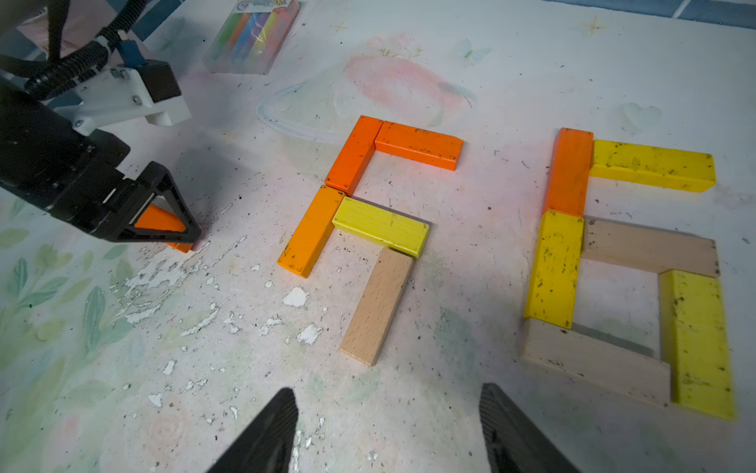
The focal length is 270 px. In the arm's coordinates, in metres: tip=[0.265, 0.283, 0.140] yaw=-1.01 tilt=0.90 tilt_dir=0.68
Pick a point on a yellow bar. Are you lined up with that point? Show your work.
Yellow bar: pixel (549, 304)
Where the gripper would land if lowered vertically: (406, 385)
Error right in the image: about 0.112 m
Error up in the image: about 0.055 m
Image right, in the arm's axes = (cos(yaw), sin(yaw)) = (cos(-1.01), sin(-1.01)) = (0.532, -0.847)
Image up, in the arm's axes = (-sin(yaw), cos(yaw)) = (0.847, 0.532)
Move = error right * image right + error up * image up = 0.112 * (0.532, -0.847) + 0.055 * (0.847, 0.532) = (0.106, -0.066) m
New position = tip + move = (0.265, 0.283) + (0.106, -0.066) = (0.371, 0.217) m
Distance to move = sqrt(0.106^2 + (-0.066)^2) = 0.125 m
Lined up (within 0.02 m)? 0.125 >= 0.02, so no
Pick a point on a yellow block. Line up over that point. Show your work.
Yellow block: pixel (634, 163)
Where the gripper would land if lowered vertically: (406, 385)
Error right in the image: about 0.208 m
Error up in the image: about 0.169 m
Image right, in the arm's axes = (cos(yaw), sin(yaw)) = (cos(-1.01), sin(-1.01)) = (0.532, -0.847)
Image up, in the arm's axes = (-sin(yaw), cos(yaw)) = (0.847, 0.532)
Move = error right * image right + error up * image up = 0.208 * (0.532, -0.847) + 0.169 * (0.847, 0.532) = (0.254, -0.086) m
New position = tip + move = (0.265, 0.283) + (0.254, -0.086) = (0.519, 0.197) m
Distance to move = sqrt(0.254^2 + (-0.086)^2) = 0.268 m
Lined up already (within 0.02 m)? 0.268 >= 0.02, so no
